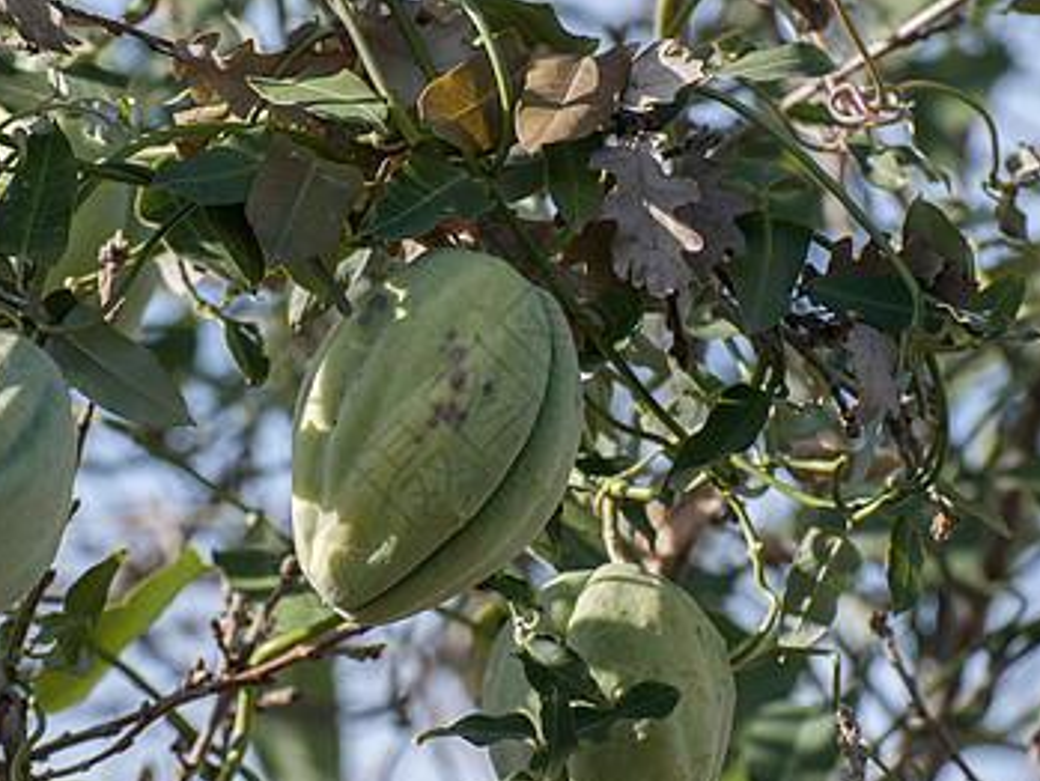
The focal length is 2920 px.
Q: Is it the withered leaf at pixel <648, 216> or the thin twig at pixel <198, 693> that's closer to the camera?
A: The withered leaf.
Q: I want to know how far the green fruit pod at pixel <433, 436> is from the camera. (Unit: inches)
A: 26.9 inches.
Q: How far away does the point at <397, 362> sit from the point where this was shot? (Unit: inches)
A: 27.3 inches.
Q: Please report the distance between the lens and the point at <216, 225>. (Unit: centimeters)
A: 74.5 centimeters.
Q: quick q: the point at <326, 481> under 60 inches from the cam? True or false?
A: True.
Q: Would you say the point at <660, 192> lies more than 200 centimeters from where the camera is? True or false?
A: False.
